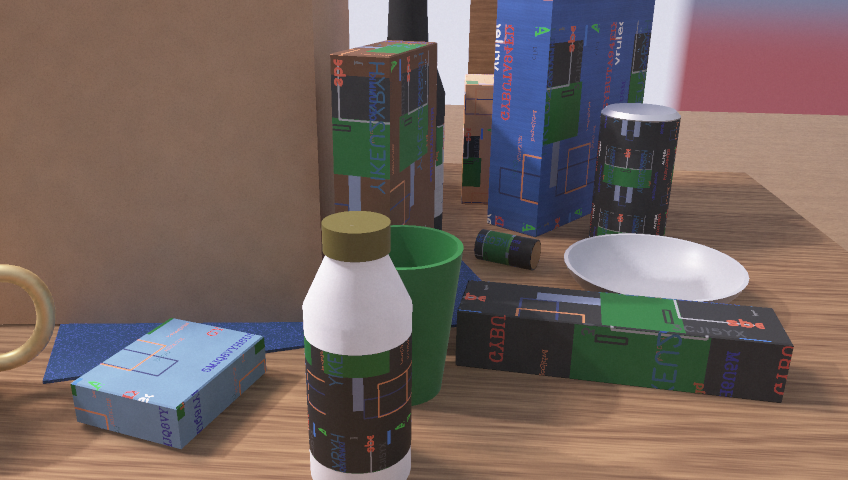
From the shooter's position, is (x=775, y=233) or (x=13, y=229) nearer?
(x=13, y=229)

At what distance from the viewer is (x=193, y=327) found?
17.28 inches

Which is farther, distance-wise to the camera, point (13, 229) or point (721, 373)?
point (13, 229)

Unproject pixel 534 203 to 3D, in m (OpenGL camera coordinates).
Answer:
(0.101, 0.033, -0.663)

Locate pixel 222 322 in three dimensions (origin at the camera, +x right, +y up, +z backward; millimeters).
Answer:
(-139, -57, -500)

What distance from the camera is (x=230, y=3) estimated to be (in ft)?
1.401

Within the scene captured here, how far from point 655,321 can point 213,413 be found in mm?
257

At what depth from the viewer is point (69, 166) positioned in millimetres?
457

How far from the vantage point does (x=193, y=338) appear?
42.6cm

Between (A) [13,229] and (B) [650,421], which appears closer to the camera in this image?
(B) [650,421]

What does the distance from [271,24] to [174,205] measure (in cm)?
13.2

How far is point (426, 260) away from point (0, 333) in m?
0.293

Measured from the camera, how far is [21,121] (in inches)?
17.55

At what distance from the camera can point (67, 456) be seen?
36.5 centimetres

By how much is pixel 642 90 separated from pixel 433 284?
47.4cm

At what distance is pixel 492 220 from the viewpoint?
27.62 inches

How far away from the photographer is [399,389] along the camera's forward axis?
1.076 ft
